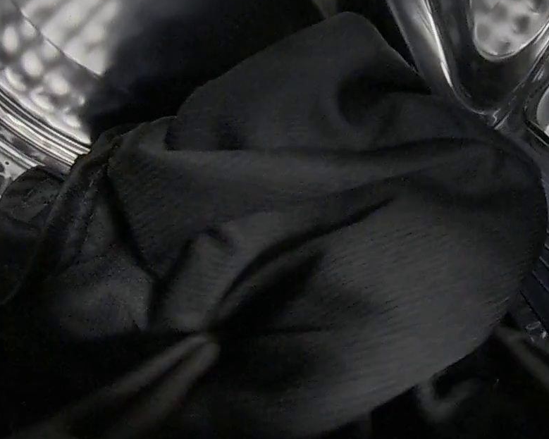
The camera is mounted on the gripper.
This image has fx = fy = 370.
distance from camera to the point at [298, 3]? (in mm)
Approximately 169 millimetres.
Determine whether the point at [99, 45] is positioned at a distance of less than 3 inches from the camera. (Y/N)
N
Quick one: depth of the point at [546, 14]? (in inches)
Around 8.0 inches.
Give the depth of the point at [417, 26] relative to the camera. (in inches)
Estimated at 6.9 inches.
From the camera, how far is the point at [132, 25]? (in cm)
17.7 centimetres.
